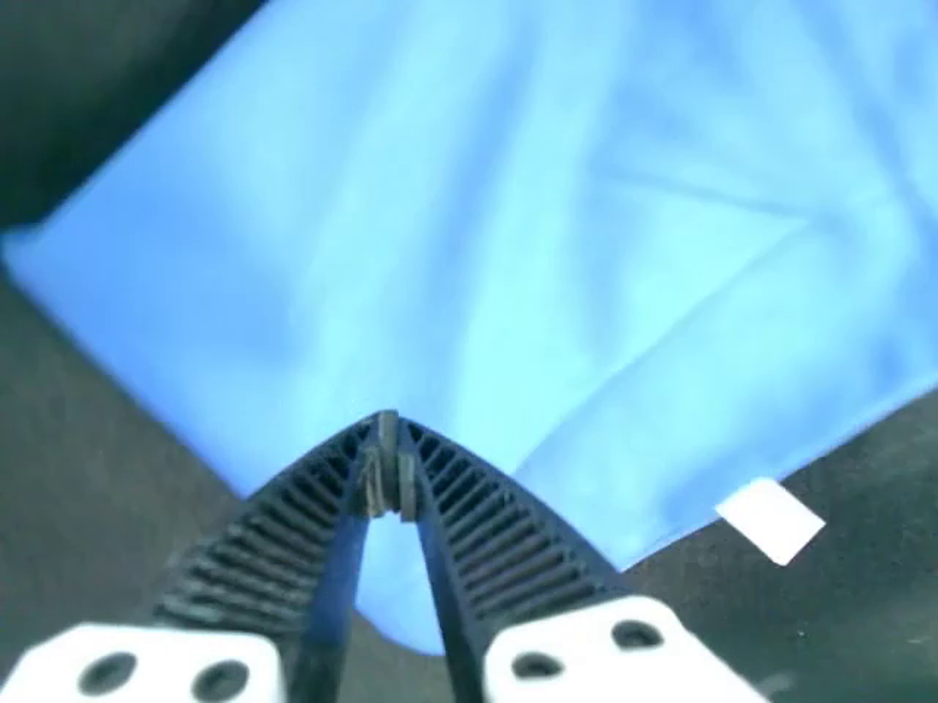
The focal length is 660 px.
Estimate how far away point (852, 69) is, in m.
0.166
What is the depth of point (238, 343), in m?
0.195
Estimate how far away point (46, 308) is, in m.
0.201
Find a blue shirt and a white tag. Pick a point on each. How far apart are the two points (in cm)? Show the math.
Blue shirt: at (557, 220), depth: about 18.1 cm
White tag: at (770, 519), depth: about 18.6 cm
Difference across the image: about 10.2 cm
Depth difference = 18.6 - 18.1 = 0.5 cm
Distance = sqrt(difference across the image^2 + depth difference^2) = sqrt(10.2^2 + 0.5^2) = 10.2 cm
